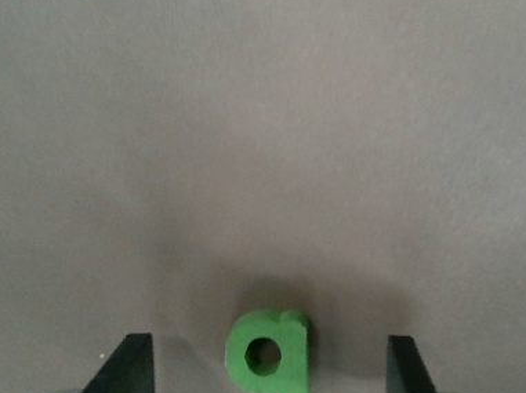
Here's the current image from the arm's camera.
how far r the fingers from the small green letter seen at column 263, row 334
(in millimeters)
24 millimetres
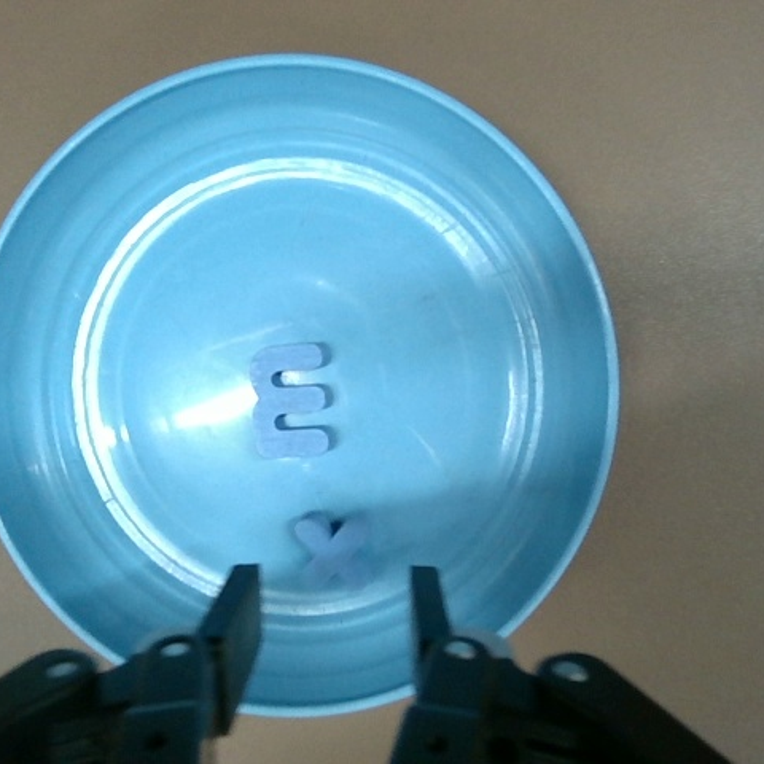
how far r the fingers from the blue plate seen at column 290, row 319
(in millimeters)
96 millimetres
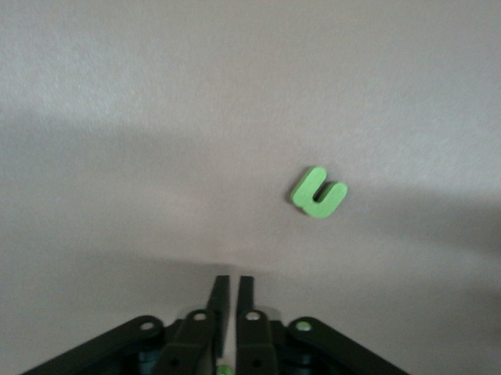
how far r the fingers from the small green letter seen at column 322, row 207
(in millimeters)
72 millimetres
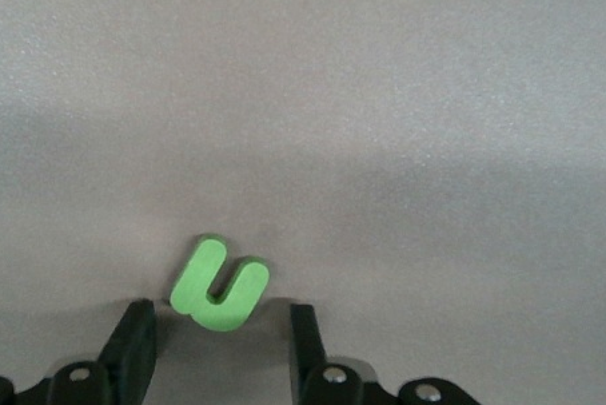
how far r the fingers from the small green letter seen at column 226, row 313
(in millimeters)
22 millimetres
